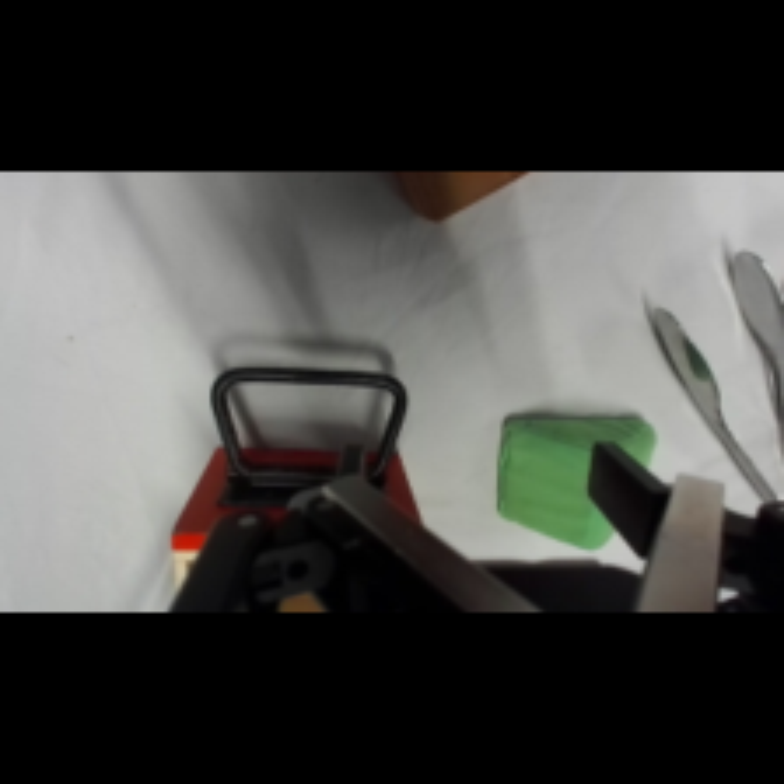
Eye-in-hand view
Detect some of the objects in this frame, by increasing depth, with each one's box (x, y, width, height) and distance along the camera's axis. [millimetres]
- silver knife: [732, 252, 52, 200], 265 mm
- green block: [497, 416, 161, 134], 273 mm
- silver knife: [651, 308, 126, 196], 278 mm

